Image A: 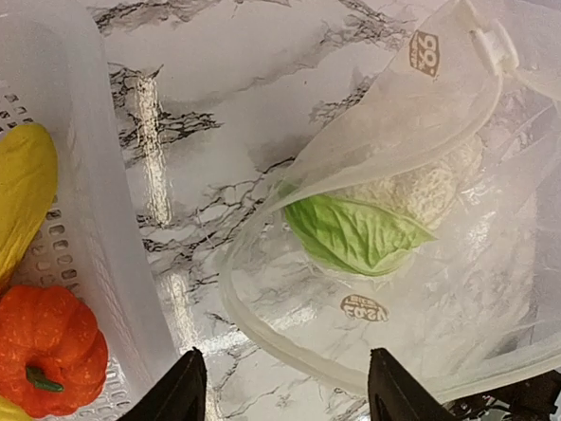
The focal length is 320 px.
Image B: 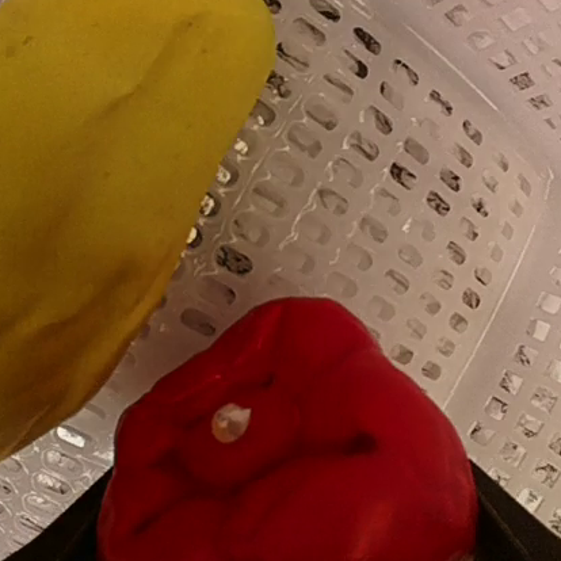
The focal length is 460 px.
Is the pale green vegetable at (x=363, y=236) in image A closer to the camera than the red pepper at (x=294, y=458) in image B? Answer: Nope
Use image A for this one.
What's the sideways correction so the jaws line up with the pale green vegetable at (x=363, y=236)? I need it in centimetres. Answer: 3.2 cm to the right
